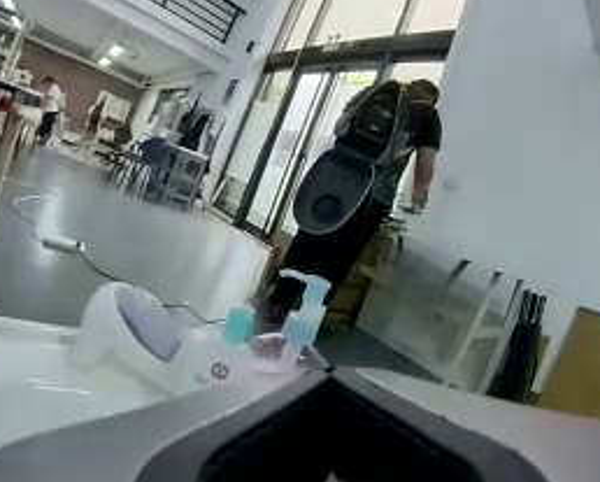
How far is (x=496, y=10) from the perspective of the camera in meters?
2.201

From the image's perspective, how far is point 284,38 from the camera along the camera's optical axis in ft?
16.303

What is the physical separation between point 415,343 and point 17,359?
7.353 ft

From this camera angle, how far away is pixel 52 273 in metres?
1.460

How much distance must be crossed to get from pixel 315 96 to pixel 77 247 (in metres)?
3.282

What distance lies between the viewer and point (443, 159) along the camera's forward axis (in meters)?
2.422

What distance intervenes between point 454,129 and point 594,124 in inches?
38.63

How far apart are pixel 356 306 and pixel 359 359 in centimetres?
58.1

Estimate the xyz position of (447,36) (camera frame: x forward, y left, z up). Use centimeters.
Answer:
(277.4, -137.9, 190.4)

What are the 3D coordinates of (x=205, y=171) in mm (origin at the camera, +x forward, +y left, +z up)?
(4627, 1284, 930)

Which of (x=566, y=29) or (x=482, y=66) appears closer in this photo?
(x=566, y=29)

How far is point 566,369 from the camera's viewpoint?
1.629 metres

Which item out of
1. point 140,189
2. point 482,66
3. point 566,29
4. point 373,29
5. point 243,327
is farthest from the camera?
point 140,189

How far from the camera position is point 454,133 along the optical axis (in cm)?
237.8

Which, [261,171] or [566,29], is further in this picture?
[261,171]

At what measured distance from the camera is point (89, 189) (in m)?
3.336

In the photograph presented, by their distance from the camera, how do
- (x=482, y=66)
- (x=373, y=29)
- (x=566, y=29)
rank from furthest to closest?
1. (x=373, y=29)
2. (x=482, y=66)
3. (x=566, y=29)

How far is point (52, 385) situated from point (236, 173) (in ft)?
16.187

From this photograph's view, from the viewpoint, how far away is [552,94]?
6.105 ft

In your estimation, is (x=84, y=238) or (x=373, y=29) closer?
(x=84, y=238)

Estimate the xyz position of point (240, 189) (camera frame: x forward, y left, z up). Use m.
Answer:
(4.887, 0.843, 0.715)

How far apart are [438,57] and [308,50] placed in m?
2.034

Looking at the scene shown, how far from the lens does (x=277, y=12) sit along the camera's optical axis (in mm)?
4870
